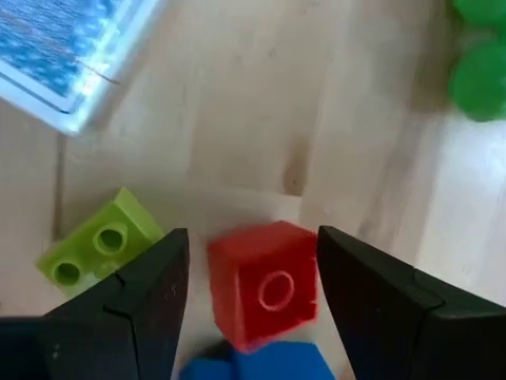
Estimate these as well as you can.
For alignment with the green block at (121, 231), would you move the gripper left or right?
left
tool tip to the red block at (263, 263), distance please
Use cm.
around 0.7cm
